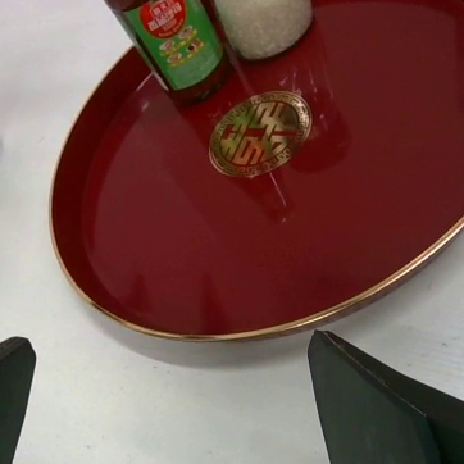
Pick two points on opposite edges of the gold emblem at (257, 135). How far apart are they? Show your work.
Physical span ≈ 7.0 cm
Edge pixels: (210, 159), (309, 109)
Span in the image = √((309 − 210)² + (159 − 109)²) = 111 px
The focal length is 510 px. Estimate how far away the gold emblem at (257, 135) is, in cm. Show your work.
Depth = focal length × physical span / span in the image = 510 × 7.0 / 111 = 32.2 cm
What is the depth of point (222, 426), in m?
0.250
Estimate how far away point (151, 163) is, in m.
0.361
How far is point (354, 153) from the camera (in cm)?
28.1
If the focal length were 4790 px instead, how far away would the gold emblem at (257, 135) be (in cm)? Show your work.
Depth = focal length × physical span / span in the image = 4790 × 7.0 / 111 = 302.1 cm
